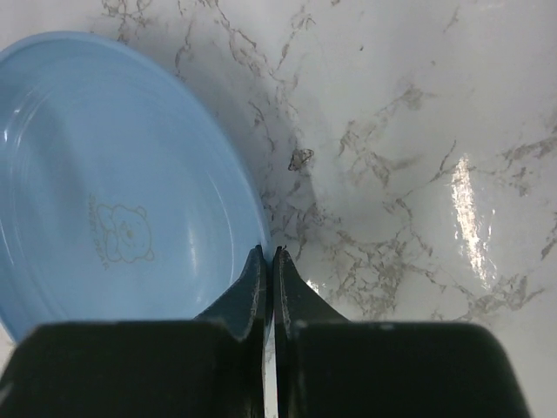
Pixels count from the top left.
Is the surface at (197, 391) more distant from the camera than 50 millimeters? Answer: no
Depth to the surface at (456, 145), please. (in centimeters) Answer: 12.5 centimeters
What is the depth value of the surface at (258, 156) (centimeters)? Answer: 15.4 centimeters
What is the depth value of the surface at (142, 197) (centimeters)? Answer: 17.8 centimeters
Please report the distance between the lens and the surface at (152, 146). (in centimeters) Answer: 16.9 centimeters
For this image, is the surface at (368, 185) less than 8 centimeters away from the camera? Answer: no
